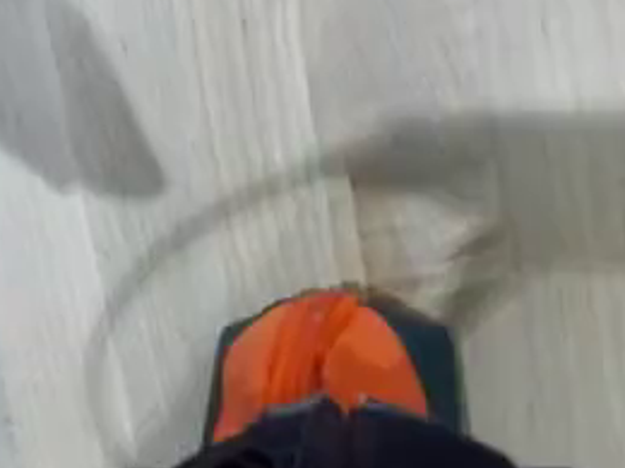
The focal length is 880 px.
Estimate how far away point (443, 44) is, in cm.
26.9
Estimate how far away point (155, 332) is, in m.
0.304
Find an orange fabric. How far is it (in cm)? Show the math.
Pixel: (320, 349)
Edge pixels: (221, 372), (402, 348)
Size in pixels = sqrt((402 - 221)^2 + (372 - 348)^2) = 183 px
Physical size ≈ 4.6 cm
Distance = focal length * physical size / size in pixels = 880 * 4.6 / 183 = 22.1 cm
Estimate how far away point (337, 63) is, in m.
0.275
